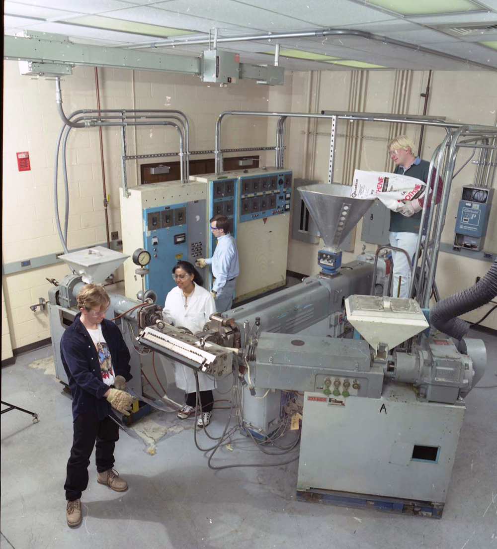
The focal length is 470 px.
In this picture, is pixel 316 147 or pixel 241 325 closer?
pixel 241 325

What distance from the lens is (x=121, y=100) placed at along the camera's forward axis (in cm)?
521

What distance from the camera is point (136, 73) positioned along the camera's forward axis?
5270mm

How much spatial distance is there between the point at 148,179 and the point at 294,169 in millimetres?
2358

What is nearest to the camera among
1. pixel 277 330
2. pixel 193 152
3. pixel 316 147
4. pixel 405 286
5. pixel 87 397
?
pixel 87 397

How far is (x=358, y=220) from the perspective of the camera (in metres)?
3.64

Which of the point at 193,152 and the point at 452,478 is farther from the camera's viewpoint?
the point at 193,152

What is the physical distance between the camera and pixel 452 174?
2883 mm

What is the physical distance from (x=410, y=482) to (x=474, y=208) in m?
3.35

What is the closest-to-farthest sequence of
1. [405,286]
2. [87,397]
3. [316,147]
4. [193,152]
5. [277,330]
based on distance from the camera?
[87,397], [277,330], [405,286], [193,152], [316,147]

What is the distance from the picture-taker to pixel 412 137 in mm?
5738

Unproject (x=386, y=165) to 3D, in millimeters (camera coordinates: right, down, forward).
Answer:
(1768, -1393, 6047)

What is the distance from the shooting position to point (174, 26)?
10.8ft

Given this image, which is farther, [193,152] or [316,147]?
[316,147]

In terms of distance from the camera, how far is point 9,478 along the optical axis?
3.26 m

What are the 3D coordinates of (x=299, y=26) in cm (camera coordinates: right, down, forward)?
(33, -161, 308)

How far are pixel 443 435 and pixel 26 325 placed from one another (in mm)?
4045

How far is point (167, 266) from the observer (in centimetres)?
530

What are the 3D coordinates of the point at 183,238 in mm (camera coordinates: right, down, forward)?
(-743, -404, 5379)

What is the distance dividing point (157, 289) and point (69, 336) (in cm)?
251

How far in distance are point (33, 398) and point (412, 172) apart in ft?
12.5

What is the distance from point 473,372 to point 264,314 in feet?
4.38

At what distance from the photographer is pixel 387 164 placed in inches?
238
